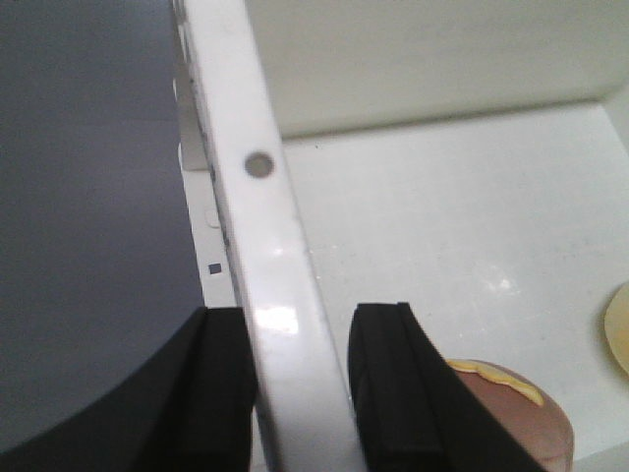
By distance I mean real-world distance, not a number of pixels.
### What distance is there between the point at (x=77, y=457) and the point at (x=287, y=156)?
It's about 0.334 meters.

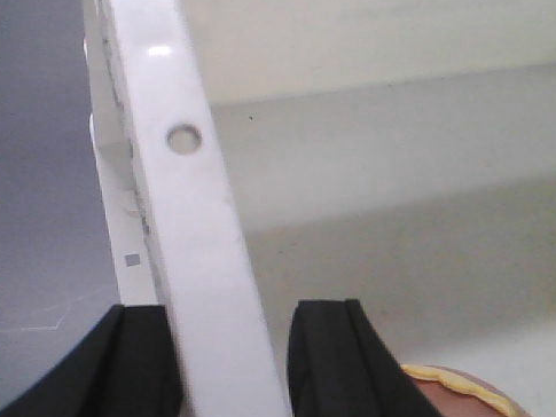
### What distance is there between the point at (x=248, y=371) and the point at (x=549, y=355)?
It's about 0.313 meters.

